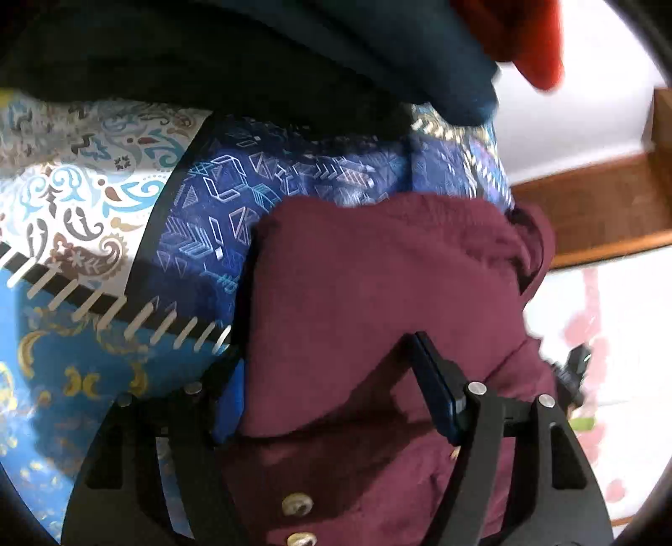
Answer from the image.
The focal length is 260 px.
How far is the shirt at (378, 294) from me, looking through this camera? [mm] 107
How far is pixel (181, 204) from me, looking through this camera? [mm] 87
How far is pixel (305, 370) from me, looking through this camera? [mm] 93
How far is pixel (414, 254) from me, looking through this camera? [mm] 119
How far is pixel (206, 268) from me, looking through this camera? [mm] 88
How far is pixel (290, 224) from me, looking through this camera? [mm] 101
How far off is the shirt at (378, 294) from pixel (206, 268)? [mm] 70
